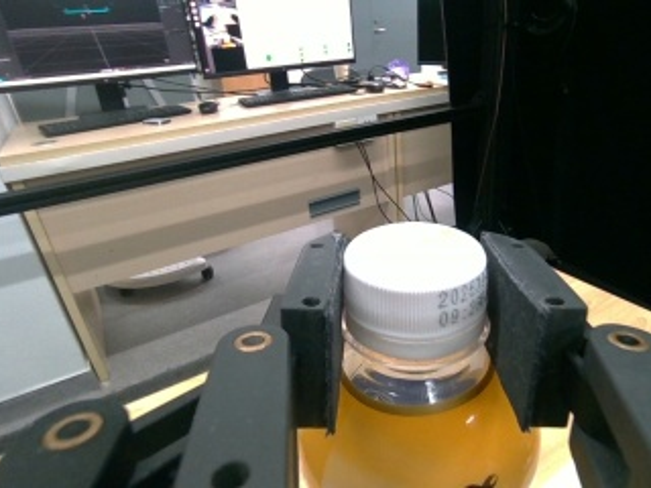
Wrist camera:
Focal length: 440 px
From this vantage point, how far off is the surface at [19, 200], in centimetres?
93.7 cm
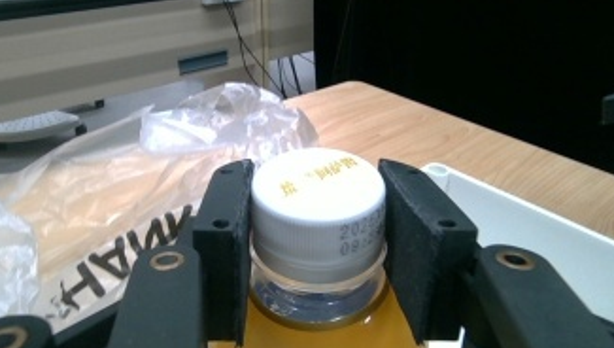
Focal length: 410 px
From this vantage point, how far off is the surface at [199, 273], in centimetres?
6.4 cm
